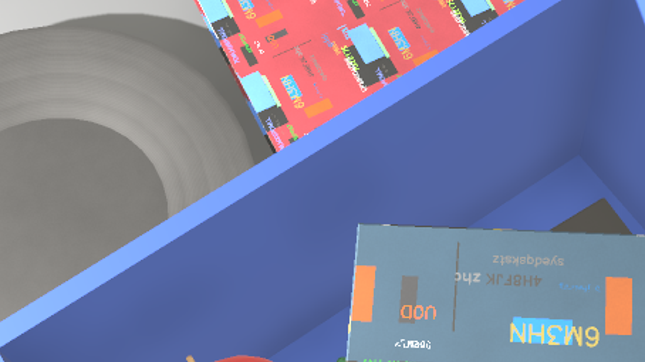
Operator: Say how far the box at (524, 327) is from the point at (534, 317). Answer in inches.
Robot: 0.2 inches
Operator: What's the difference between how far the point at (40, 138) is and how far the box at (524, 327) is from the camera (inches)?
Robot: 9.4 inches
Operator: Could you estimate how far the point at (419, 117) is from the camera (inches)?
Robot: 17.8 inches
